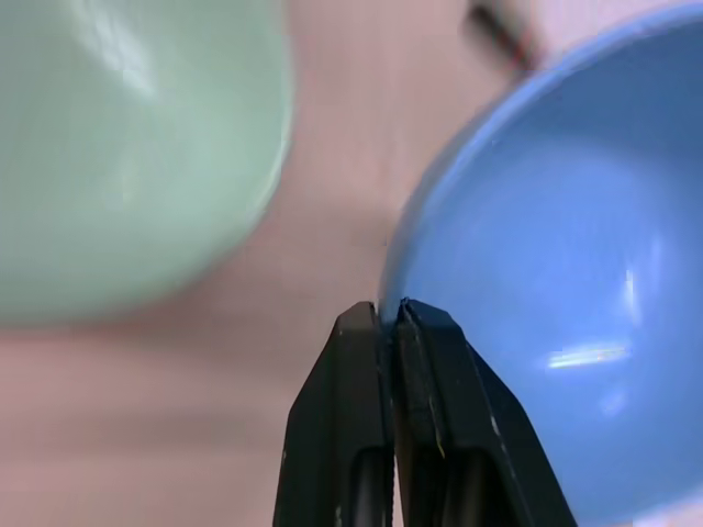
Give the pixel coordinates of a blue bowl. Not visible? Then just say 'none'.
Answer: (526, 329)
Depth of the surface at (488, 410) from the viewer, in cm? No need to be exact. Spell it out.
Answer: six centimetres
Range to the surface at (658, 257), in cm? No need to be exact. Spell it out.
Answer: thirteen centimetres
